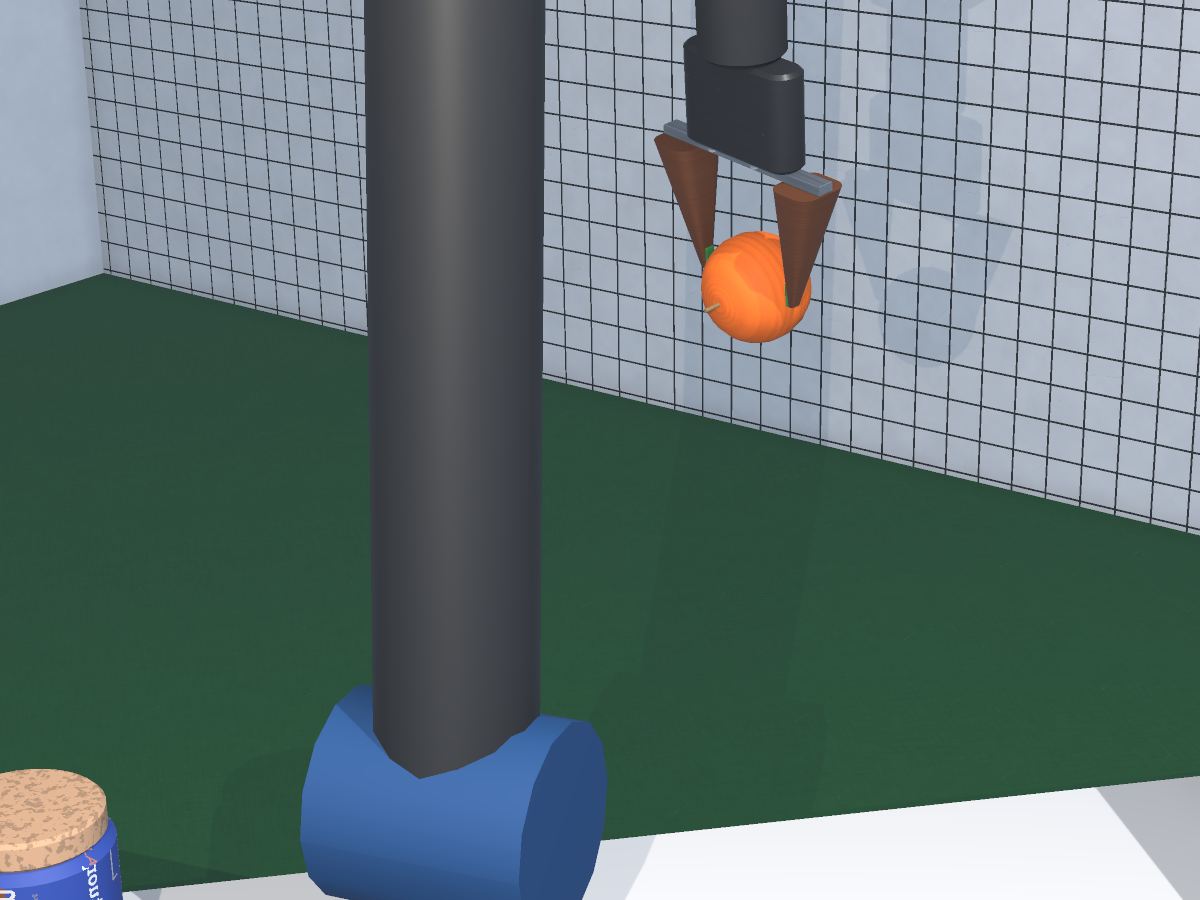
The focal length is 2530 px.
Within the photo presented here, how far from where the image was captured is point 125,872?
2.715 m

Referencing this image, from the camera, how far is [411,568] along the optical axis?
42.86 inches

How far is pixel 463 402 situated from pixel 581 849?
230mm

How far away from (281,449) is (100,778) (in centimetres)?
107.7

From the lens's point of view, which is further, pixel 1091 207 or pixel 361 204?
pixel 361 204

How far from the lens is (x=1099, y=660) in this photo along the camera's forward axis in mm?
3163

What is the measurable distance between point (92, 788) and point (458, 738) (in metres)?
0.221

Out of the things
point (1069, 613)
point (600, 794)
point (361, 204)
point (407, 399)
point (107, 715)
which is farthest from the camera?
point (361, 204)

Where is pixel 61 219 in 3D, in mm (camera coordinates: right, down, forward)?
(-1008, -432, 4733)

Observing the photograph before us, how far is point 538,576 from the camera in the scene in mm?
1116

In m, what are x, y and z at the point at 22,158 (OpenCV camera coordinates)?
(-1.058, -0.534, 4.629)

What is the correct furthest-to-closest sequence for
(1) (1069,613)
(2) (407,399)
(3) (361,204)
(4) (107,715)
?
(3) (361,204), (1) (1069,613), (4) (107,715), (2) (407,399)

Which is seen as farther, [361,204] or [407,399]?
[361,204]

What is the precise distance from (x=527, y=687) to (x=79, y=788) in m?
0.250

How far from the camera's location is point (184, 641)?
128.53 inches

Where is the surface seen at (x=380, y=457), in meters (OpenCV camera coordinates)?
(-0.094, 0.003, 1.088)

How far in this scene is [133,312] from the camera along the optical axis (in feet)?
15.098

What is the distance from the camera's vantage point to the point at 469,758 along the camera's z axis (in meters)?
1.110

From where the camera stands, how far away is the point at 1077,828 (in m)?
1.394

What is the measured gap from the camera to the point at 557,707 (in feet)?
10.062

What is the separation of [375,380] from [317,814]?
0.657ft

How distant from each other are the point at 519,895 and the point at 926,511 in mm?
2589
